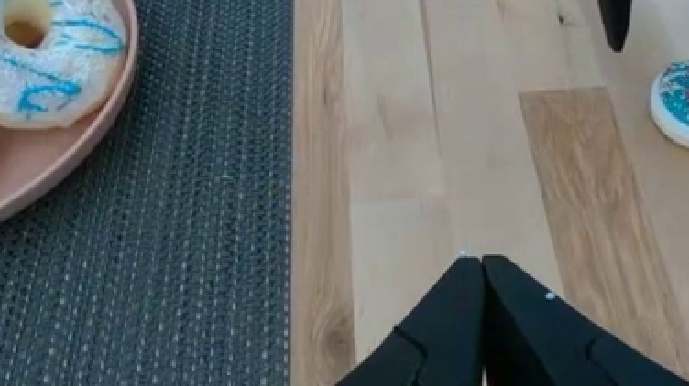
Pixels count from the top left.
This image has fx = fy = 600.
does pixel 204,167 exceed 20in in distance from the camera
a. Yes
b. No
b.

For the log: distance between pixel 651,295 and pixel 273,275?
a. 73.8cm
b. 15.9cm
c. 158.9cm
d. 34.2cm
b.

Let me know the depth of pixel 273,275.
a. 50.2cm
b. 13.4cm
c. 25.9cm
c.

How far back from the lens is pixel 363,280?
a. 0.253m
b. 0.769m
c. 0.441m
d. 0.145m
a.

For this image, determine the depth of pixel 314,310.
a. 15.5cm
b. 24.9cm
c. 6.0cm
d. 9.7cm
b.

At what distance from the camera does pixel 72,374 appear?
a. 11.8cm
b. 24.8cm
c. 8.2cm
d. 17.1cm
b.

